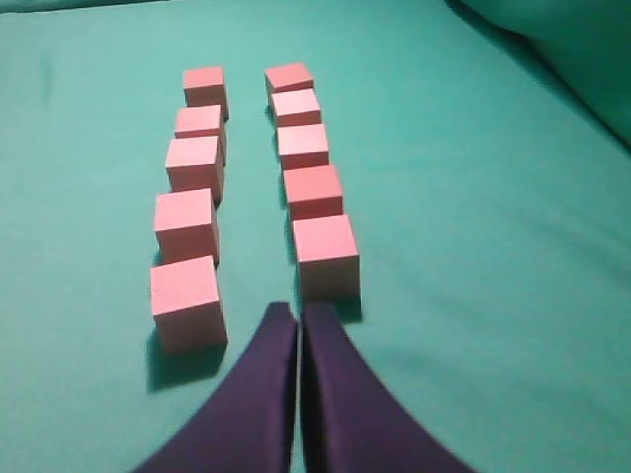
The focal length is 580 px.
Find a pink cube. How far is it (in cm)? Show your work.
Position in the image: (185, 299)
Opposite edges: (178, 262), (194, 349)
Apparent size = √((194 − 178)² + (349 − 262)²) = 88 px
True size ≈ 4.0 cm
Depth = focal length × true size / apparent size = 580 × 4.0 / 88 = 26.4 cm
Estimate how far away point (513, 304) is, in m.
0.275
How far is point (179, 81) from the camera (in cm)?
47.0
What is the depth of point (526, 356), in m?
0.253
